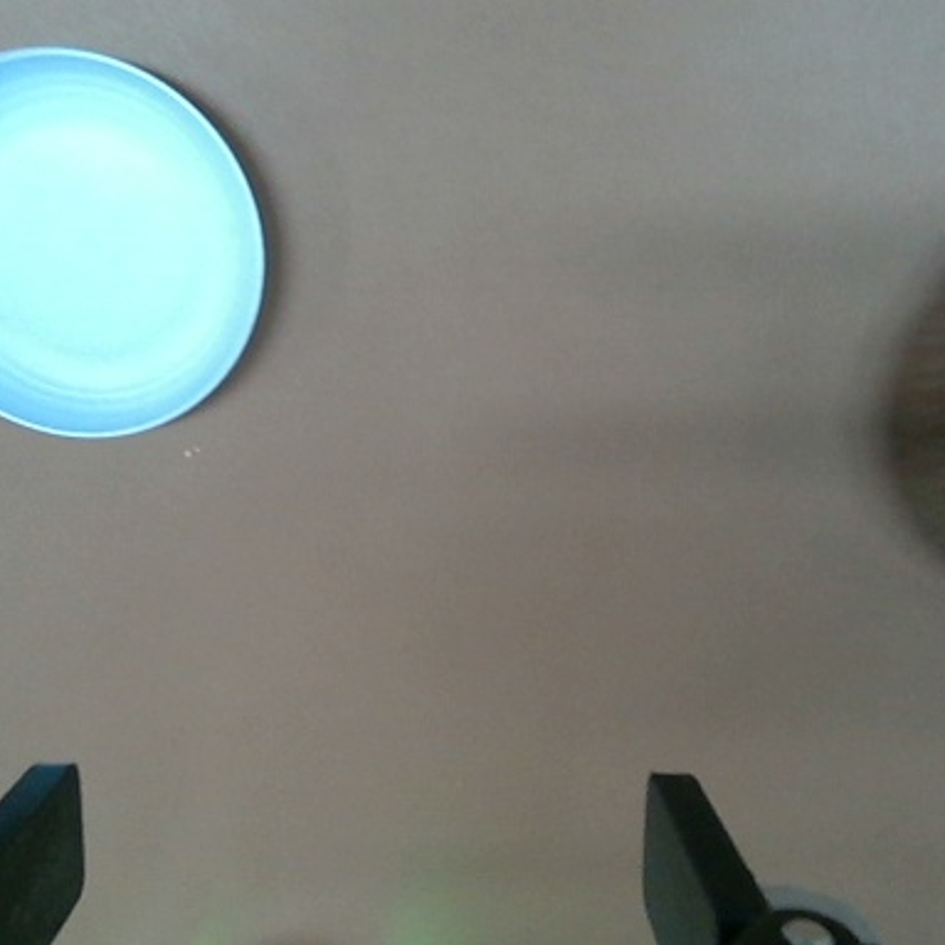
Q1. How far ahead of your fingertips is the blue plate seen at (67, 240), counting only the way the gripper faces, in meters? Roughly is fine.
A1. Approximately 0.36 m.

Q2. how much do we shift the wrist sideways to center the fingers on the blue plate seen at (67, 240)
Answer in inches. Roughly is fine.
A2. Close to 7 in to the left.

